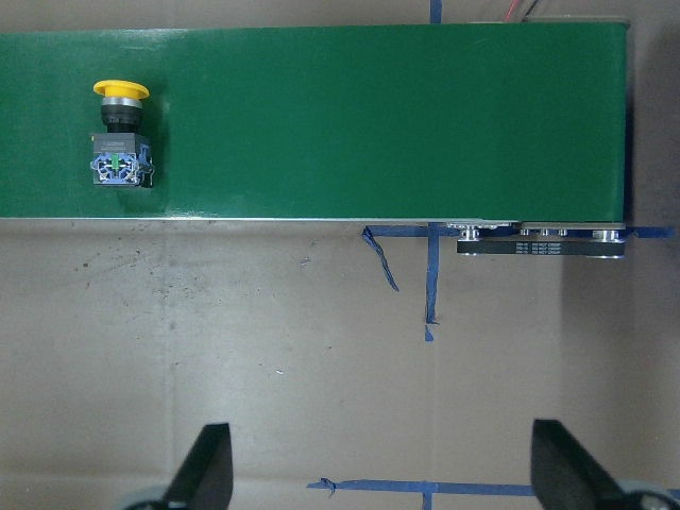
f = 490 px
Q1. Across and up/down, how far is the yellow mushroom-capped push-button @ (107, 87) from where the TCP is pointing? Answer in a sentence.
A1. For the TCP to aim directly at the yellow mushroom-capped push-button @ (107, 87), the required in-plane correction is 19.1 centimetres left and 16.5 centimetres up.

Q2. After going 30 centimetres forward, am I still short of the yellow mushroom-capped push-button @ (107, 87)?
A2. no

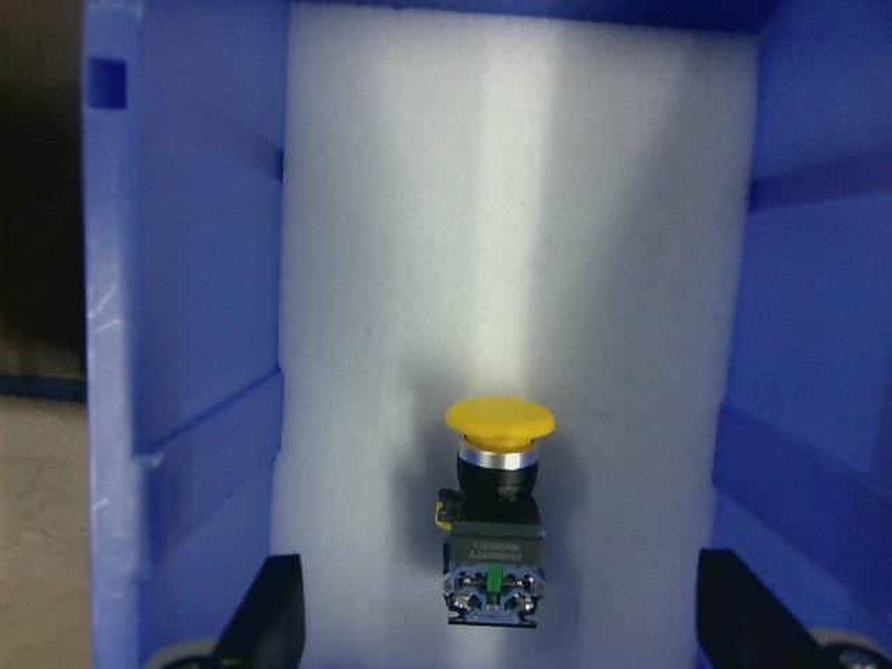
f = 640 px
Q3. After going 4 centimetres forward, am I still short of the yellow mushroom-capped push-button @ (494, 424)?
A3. yes

